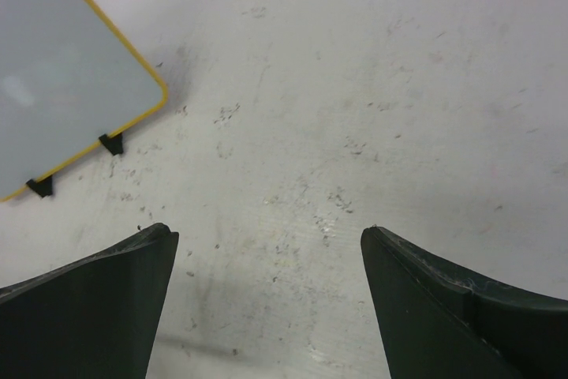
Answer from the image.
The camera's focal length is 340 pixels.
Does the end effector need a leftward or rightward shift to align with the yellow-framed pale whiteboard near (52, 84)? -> The yellow-framed pale whiteboard near (52, 84)? left.
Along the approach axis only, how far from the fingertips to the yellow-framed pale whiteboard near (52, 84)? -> About 27.0 centimetres, forward only.
